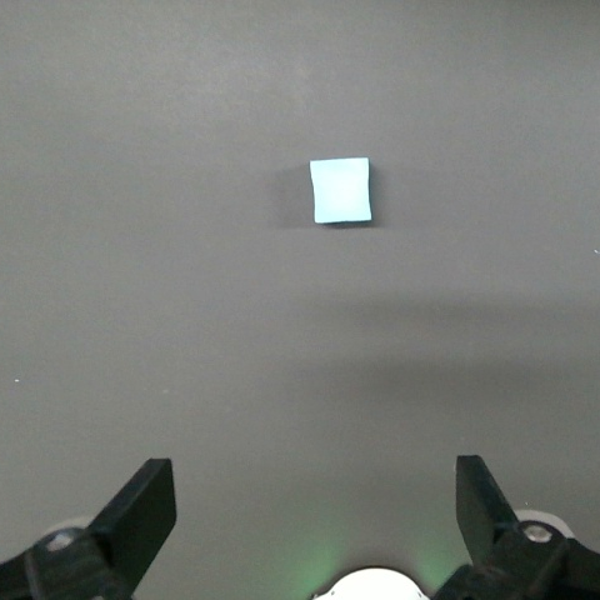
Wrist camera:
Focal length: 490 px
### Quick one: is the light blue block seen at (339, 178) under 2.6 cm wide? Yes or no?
No.

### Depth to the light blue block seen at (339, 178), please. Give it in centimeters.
About 48.2 cm.

